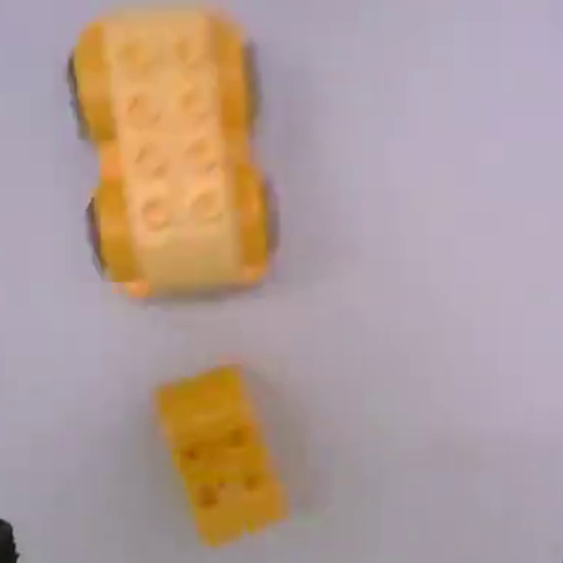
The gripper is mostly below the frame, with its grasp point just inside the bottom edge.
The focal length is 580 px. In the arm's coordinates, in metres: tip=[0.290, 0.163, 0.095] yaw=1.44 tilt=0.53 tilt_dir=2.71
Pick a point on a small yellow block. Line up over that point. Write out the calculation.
Small yellow block: at (219, 455)
Where the gripper would land: (244, 452)
Offset right in the picture ≈ -0.009 m
Offset up in the picture ≈ -0.001 m
Picture right, in the arm's axes = (cos(yaw), sin(yaw)) = (cos(1.44), sin(1.44)) = (0.130, 0.991)
Picture up, in the arm's axes = (-sin(yaw), cos(yaw)) = (-0.991, 0.130)
Move = offset right × picture right + offset up × picture up = -0.009 × (0.130, 0.991) + (-0.001) × (-0.991, 0.130) = (0.000, -0.009) m
New position = tip + move = (0.290, 0.163) + (0.000, -0.009) = (0.290, 0.154) m
Length of the move = √(0.000² + (-0.009)²) = 0.009 m
Lined up to begin with (within 0.02 m)? 0.009 < 0.02, so yes
